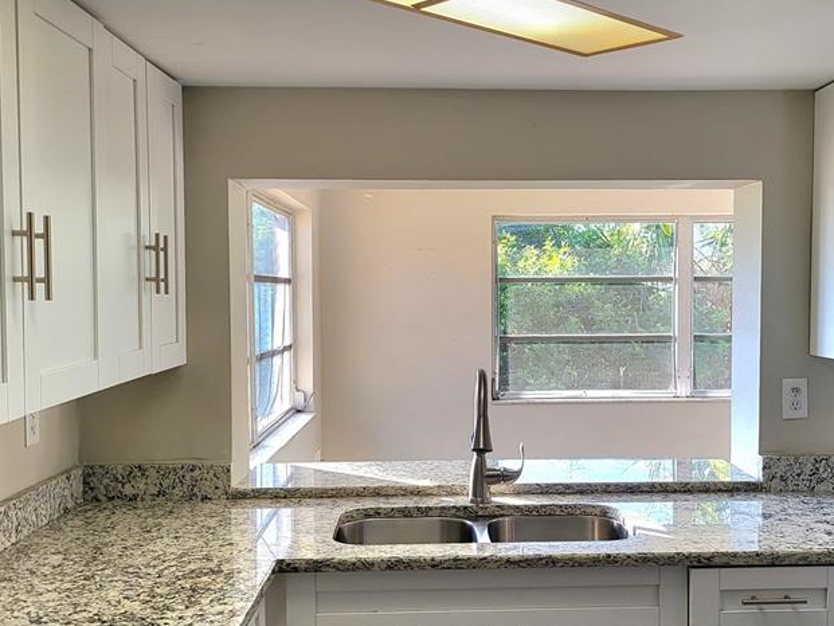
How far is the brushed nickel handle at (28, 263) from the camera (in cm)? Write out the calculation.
Endpoints: (28, 211), (28, 299)
Physical size ≈ 14.4 cm
Size in the image = 299 − 211 = 88 px
Focal length ≈ 950 px
Distance = focal length × physical size / size in the image = 950 × 14.4 / 88 = 155.5 cm
